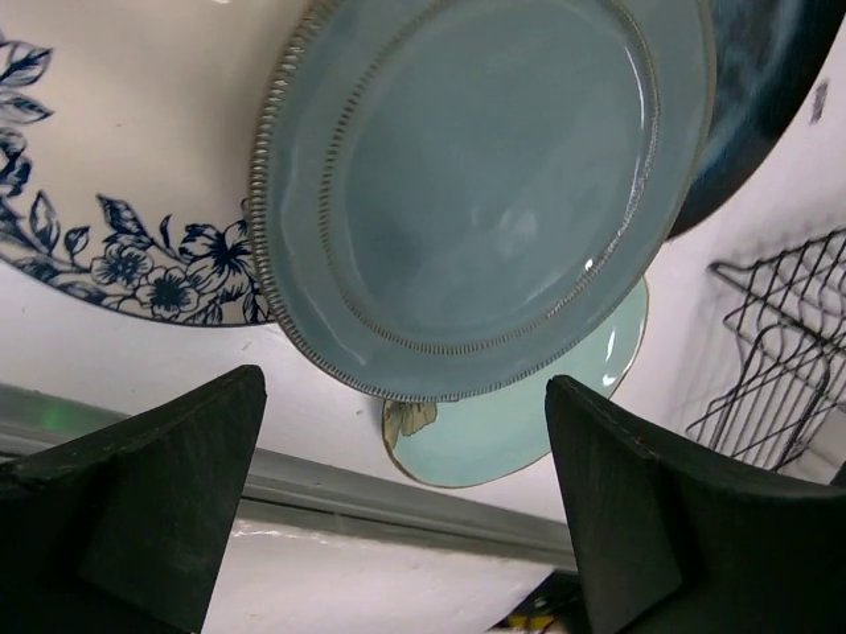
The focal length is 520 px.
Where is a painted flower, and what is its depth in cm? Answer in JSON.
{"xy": [165, 291], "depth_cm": 21.0}
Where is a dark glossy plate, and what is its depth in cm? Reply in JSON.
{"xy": [773, 42], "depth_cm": 28.4}
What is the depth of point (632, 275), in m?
0.290
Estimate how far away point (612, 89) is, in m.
0.227
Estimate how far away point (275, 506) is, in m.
0.341
